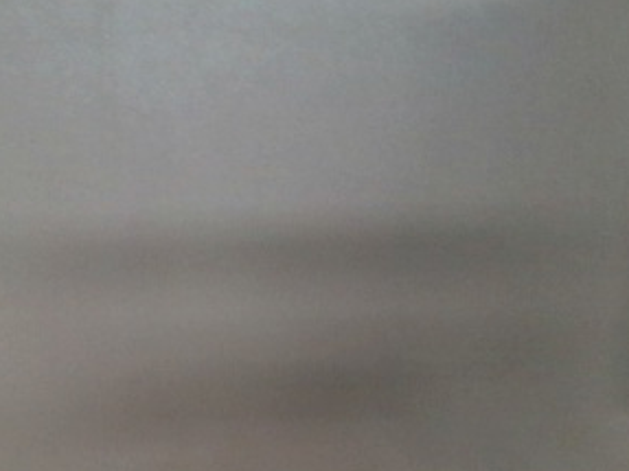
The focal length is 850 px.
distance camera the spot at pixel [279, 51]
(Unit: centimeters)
48.4 cm.
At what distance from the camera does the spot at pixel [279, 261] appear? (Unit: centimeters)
50.1 cm.
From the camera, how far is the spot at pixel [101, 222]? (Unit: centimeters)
48.8 cm.
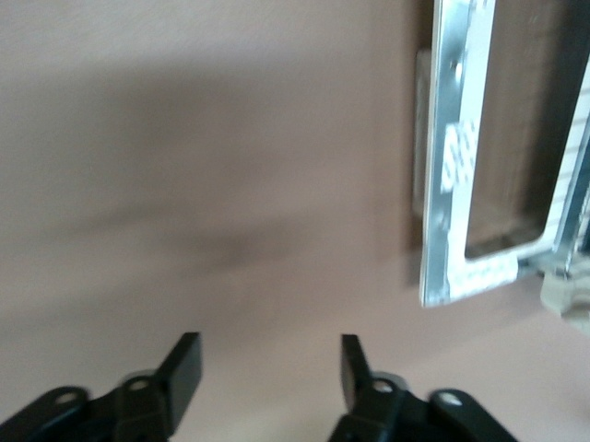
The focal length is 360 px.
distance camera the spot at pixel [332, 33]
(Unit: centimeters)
23.2 cm.
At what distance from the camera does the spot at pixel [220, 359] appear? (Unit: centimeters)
31.4 cm.
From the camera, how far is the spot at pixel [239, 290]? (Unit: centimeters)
29.1 cm.
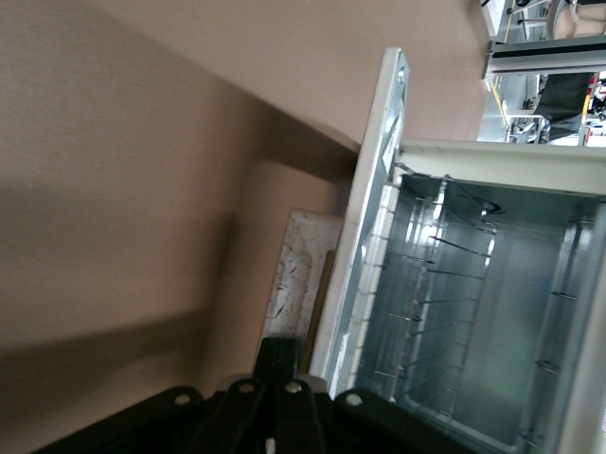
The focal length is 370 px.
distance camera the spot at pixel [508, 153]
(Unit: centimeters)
25.0 cm.
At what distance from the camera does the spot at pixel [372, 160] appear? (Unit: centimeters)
14.4 cm.
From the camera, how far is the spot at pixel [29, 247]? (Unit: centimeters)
13.9 cm.
